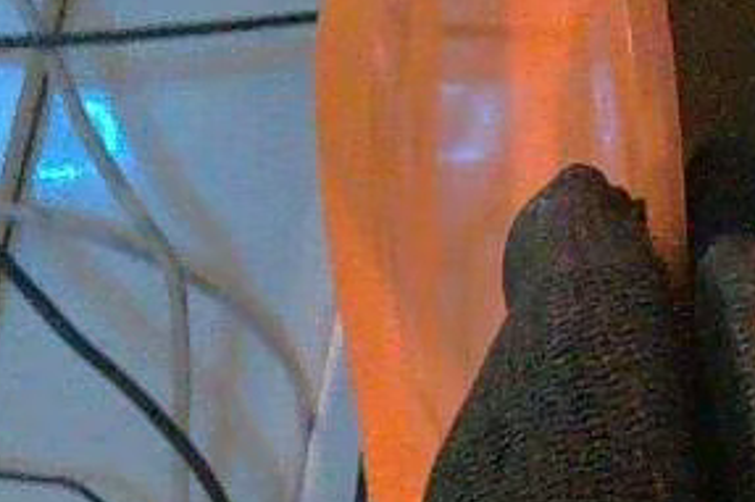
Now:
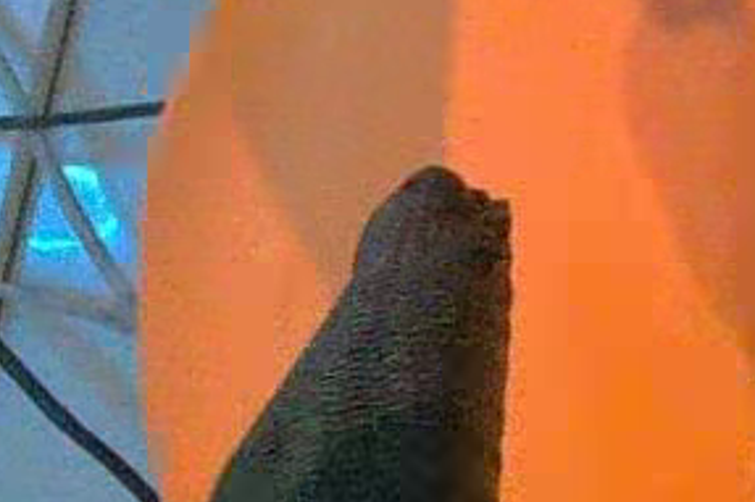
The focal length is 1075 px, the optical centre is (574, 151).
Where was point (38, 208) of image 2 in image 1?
[50, 130]
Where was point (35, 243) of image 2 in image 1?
[47, 165]
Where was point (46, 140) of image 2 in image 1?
[61, 60]
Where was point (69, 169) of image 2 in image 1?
[83, 91]
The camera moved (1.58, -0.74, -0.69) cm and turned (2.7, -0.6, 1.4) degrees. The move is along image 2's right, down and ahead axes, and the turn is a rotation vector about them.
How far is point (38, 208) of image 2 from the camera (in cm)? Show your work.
In image 1: (50, 130)
Lens distortion: small
Without the rotation = (50, 130) rotated by (-2.7, 0.6, -1.4) degrees = (64, 193)
Parallax in x = 64 − 38 = 26 px
Pixels from centre = 64 − 574 = -510 px
Depth = (focal length × move right − pixels from centre × move ahead) / parallax = (1075 × 1.58 − (-510) × (-0.69)) / 26 = (1698.5 − 351.9) / 26 = 1346.6 / 26 = 51.8 cm
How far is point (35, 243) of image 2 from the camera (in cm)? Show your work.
In image 1: (47, 165)
Lens distortion: small
Without the rotation = (47, 165) rotated by (-2.7, 0.6, -1.4) degrees = (61, 228)
Parallax in x = 61 − 35 = 26 px
Pixels from centre = 61 − 574 = -513 px
Depth = (focal length × move right − pixels from centre × move ahead) / parallax = (1075 × 1.58 − (-513) × (-0.69)) / 26 = (1698.5 − 353.97) / 26 = 1344.53 / 26 = 51.7 cm
